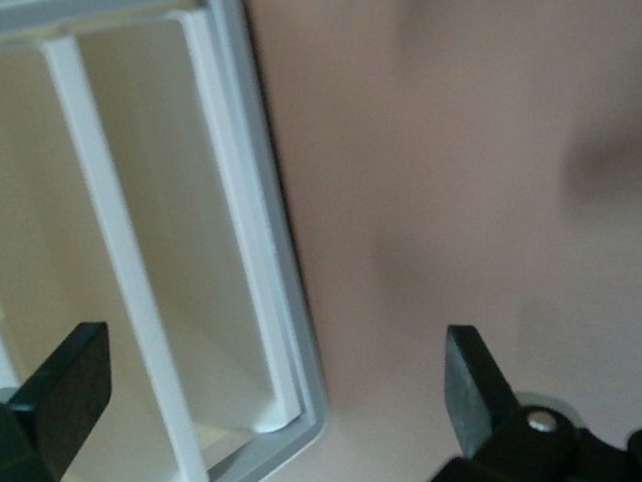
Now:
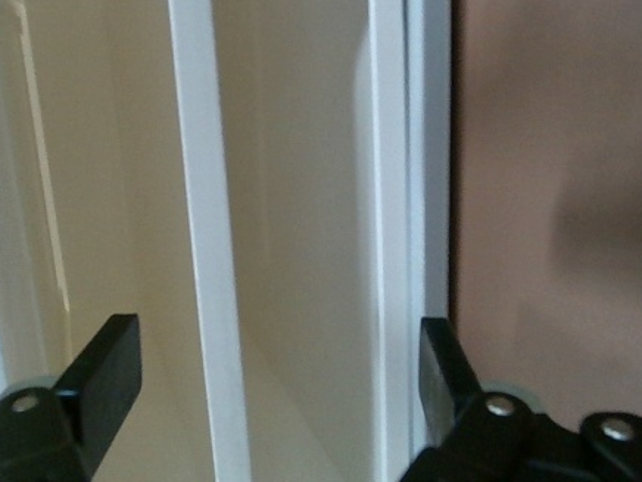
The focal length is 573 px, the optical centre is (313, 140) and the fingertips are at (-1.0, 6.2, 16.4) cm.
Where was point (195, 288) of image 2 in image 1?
[117, 277]
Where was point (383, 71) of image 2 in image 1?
[212, 90]
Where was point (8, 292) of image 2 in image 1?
out of view
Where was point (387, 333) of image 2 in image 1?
[251, 254]
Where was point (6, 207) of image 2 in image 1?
out of view
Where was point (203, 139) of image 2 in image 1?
[96, 159]
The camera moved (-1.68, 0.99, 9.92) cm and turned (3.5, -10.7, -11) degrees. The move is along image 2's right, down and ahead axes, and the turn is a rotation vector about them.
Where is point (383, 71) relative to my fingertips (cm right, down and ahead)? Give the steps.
Same point in image 1: (212, 90)
Lens distortion: small
Without the rotation = (212, 90) rotated by (-3.5, 10.7, 11) degrees = (327, 118)
Parallax in x = 327 − 383 = -56 px
Pixels from centre = 327 − 313 = 14 px
Depth = (focal length × move right − pixels from centre × move ahead) ÷ parallax = (573 × (-1.68) − 14 × 9.92) ÷ (-56) = (-962.64 − 138.88) ÷ (-56) = -1101.52 ÷ (-56) = 19.7 cm
Right of the camera = (x − centre x) × depth ÷ focal length = (383 − 313) × 19.7 ÷ 573 = 2.4 cm
Down from the camera = (y − centre y) × depth ÷ focal length = (71 − 140) × 19.7 ÷ 573 = -2.4 cm
Offset = (right, down, depth) − fingertips = (2.4, -2.4, 19.7) − (-1.0, 6.2, 16.4) = (3.4, -8.6, 3.3) cm
Between the fingers? no
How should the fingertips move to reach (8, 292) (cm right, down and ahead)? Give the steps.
Same point in image 1: out of view, so can't triangulate
Estimated depth ≈ 16.1 cm
Right of the camera = (x − centre x) × depth ÷ focal length = (8 − 313) × 16.1 ÷ 573 = -8.6 cm
Down from the camera = (y − centre y) × depth ÷ focal length = (292 − 140) × 16.1 ÷ 573 = 4.3 cm
Offset = (right, down, depth) − fingertips = (-8.6, 4.3, 16.1) − (-1.0, 6.2, 16.4) = (-7.6, -1.9, -0.3) cm
Between the fingers? no
